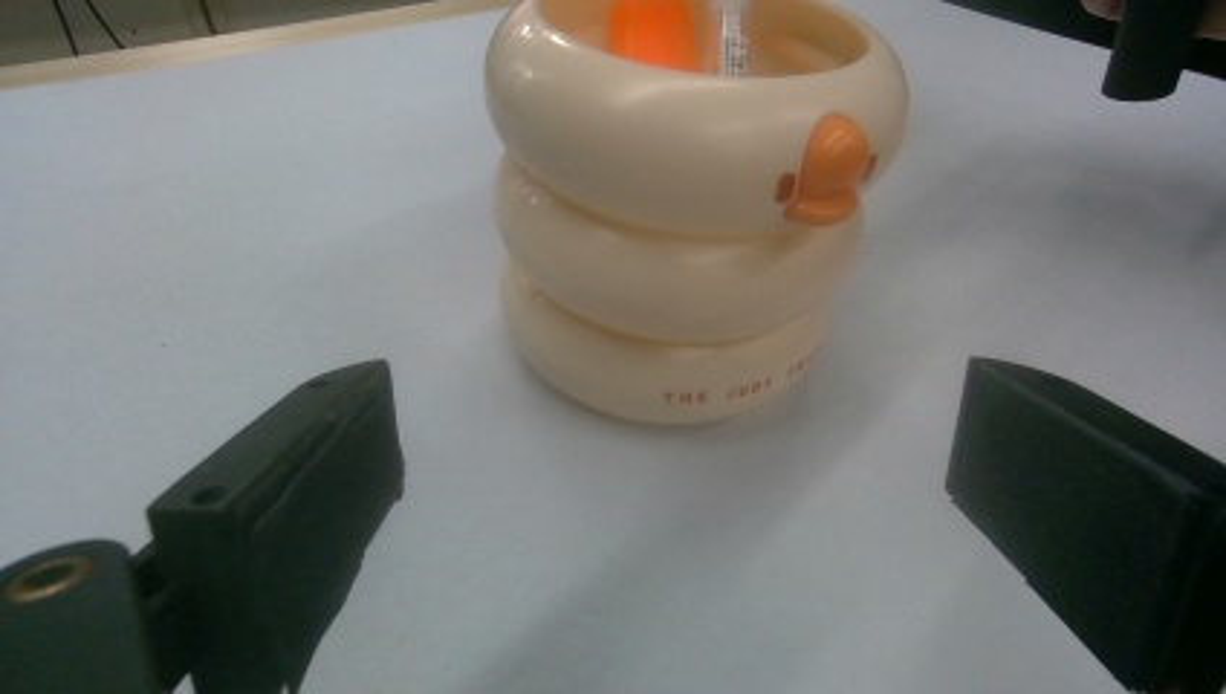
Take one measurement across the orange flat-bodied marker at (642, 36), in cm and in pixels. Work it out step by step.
Real span ≈ 2.4 cm
Opposite edges: (608, 36), (692, 36)
Span in pixels = 692 - 608 = 84 px
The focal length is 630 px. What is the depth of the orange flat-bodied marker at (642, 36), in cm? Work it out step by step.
Distance from the camera = focal length × real span / span in pixels = 630 × 2.4 / 84 = 18.0 cm
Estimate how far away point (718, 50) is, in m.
0.17
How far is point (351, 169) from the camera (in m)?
0.28
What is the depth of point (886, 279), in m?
0.24
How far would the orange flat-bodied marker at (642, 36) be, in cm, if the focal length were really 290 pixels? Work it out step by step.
Distance from the camera = focal length × real span / span in pixels = 290 × 2.4 / 84 = 8.3 cm
